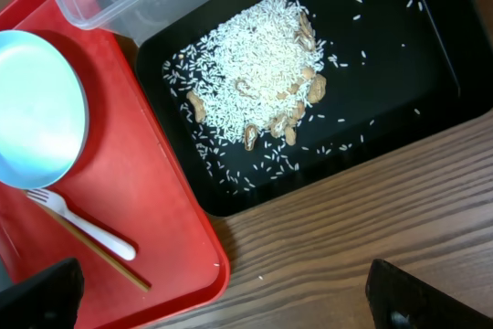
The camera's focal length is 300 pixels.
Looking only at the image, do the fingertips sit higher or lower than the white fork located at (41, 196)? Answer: lower
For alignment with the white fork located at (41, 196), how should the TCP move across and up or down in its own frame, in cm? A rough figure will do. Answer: left 24, down 12
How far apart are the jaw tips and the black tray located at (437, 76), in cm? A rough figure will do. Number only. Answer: 28
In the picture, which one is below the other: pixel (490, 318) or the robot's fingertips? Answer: pixel (490, 318)
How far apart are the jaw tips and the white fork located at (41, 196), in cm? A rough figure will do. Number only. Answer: 37
